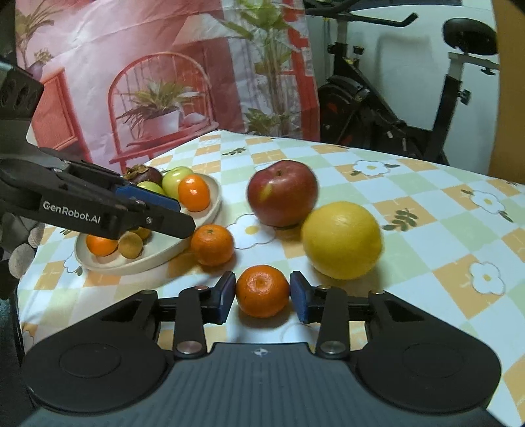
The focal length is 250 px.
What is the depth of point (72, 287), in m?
0.21
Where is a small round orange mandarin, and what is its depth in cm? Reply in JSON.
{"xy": [262, 291], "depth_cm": 13.2}
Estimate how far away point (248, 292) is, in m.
0.13
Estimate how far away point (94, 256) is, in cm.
23.6
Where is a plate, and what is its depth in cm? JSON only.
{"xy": [166, 253], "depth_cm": 21.1}
